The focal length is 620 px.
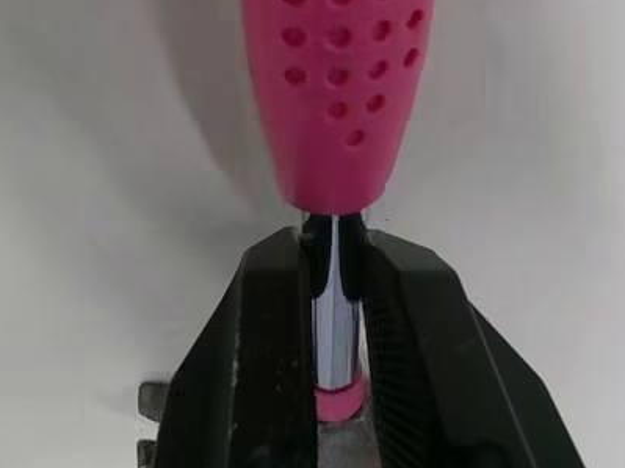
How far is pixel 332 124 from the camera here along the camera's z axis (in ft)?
0.24

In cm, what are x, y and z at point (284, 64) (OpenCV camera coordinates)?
(-0.3, -1.9, 6.9)

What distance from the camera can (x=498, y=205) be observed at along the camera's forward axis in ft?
0.35

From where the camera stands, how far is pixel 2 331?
107mm

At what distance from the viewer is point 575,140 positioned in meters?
0.10

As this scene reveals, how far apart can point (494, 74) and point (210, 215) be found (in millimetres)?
49

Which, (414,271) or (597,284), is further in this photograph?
(597,284)

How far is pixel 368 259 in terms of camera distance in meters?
0.09

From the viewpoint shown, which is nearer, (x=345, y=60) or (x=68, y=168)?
(x=345, y=60)

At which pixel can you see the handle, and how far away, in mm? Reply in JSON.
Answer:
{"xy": [339, 7], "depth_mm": 62}

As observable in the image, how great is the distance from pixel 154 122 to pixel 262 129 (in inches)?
0.63

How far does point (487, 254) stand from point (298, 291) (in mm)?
52

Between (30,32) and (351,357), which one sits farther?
(351,357)

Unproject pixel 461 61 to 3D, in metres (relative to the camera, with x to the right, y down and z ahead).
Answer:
(0.022, -0.025, 0.089)

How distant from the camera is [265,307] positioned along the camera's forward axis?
0.233 feet

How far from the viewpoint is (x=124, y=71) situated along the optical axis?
0.08m

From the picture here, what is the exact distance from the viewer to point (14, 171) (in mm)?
89

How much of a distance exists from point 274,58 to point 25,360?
78mm
